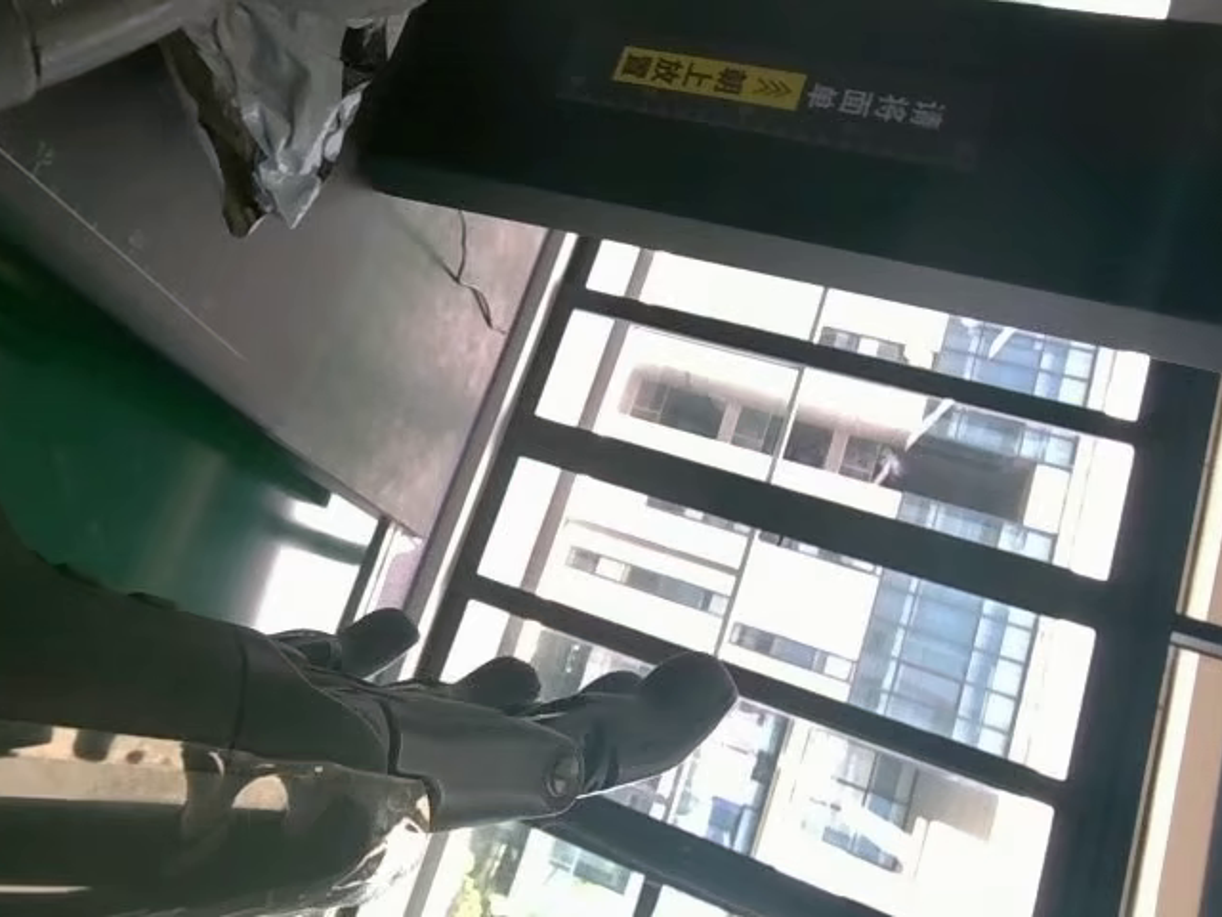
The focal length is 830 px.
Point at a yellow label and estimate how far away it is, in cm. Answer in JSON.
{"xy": [669, 71], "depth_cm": 34.3}
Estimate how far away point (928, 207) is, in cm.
31.6
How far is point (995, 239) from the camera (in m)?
0.310
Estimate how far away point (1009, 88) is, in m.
0.314
